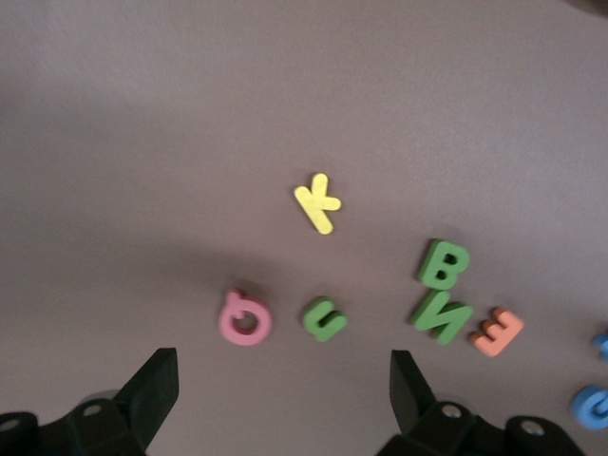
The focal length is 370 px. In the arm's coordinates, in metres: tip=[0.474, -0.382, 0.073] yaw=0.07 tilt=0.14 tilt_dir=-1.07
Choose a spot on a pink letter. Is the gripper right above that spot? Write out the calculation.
Pink letter: pixel (239, 304)
Where the gripper would land: (284, 299)
Offset right in the picture ≈ -0.028 m
Offset up in the picture ≈ 0.001 m
Picture right, in the arm's axes = (cos(yaw), sin(yaw)) = (cos(0.07), sin(0.07)) = (0.998, 0.070)
Picture up, in the arm's axes = (-sin(yaw), cos(yaw)) = (-0.070, 0.998)
Move = offset right · picture right + offset up · picture up = -0.028 · (0.998, 0.070) + 0.001 · (-0.070, 0.998) = (-0.028, -0.001) m
Goal = tip + move = (0.474, -0.382) + (-0.028, -0.001) = (0.446, -0.383) m
Length of the move = √((-0.028)² + (-0.001)²) = 0.028 m
Lined up (within 0.02 m)? 0.028 ≥ 0.02, so no
